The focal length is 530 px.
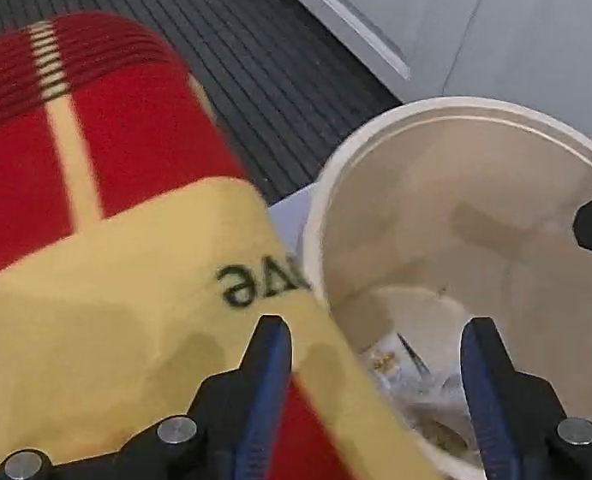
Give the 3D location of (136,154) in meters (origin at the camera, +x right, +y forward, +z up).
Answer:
(-0.068, 0.216, 0.035)

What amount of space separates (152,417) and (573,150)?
1.088 feet

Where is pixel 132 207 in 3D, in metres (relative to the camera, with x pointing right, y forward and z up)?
(-0.065, 0.202, 0.012)

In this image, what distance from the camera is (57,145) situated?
0.705 feet

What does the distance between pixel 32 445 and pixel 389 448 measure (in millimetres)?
122

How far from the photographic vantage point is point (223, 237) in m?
0.200

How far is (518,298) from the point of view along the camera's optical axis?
0.463 m

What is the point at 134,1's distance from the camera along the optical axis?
3.442 feet

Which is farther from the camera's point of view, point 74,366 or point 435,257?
point 435,257

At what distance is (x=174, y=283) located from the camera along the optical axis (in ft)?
0.617

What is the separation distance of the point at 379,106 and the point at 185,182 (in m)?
0.766

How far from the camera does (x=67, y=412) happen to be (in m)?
0.161

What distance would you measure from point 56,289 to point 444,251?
0.370 metres

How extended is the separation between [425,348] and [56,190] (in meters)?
0.381

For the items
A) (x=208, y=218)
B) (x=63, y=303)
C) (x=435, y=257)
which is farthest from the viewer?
(x=435, y=257)

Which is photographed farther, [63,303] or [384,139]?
[384,139]

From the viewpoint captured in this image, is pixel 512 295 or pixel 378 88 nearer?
pixel 512 295

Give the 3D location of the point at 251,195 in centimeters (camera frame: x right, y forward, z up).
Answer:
(-1.9, 21.9, 1.8)

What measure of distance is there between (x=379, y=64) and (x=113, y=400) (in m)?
0.814

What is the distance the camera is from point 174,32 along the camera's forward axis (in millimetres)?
1003

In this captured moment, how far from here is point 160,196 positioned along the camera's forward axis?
20.6 cm

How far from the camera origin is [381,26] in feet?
2.692

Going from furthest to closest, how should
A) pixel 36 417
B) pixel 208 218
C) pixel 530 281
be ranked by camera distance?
pixel 530 281
pixel 208 218
pixel 36 417
